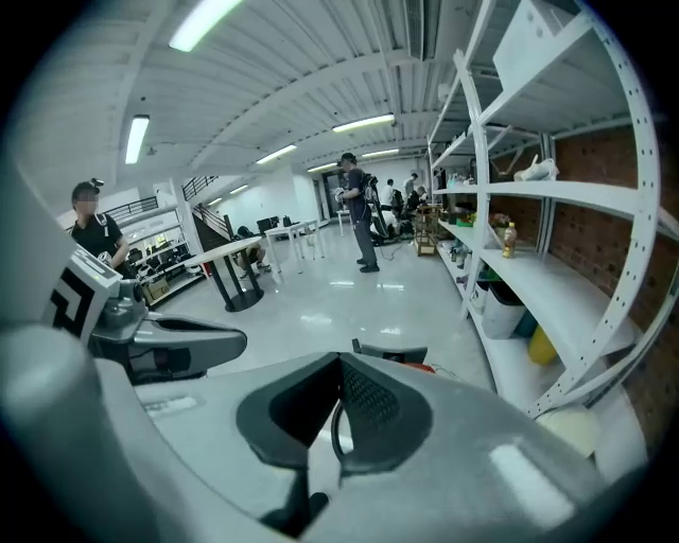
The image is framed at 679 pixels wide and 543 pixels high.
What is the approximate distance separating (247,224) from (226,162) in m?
2.32

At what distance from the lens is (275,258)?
2.62 metres

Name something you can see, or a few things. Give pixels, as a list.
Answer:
- vacuum cleaner (420, 367)

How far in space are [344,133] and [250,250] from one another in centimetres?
373.8

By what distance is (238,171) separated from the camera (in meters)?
3.67

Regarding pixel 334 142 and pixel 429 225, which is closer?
pixel 429 225

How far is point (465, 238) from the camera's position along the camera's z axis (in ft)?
3.83

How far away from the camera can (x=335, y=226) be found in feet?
18.52

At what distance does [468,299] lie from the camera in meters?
1.03

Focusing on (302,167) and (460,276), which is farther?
(302,167)

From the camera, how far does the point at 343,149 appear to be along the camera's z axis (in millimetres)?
4519

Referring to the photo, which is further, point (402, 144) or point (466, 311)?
point (402, 144)

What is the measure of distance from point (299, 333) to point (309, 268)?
1478mm

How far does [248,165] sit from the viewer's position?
392.5 cm

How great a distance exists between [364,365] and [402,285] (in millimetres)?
1784

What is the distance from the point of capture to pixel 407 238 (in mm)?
3381

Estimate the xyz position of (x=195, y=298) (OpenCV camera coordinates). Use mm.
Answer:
(-2556, 420, 2224)

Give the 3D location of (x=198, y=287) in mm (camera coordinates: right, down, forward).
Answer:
(-2944, 275, 2664)
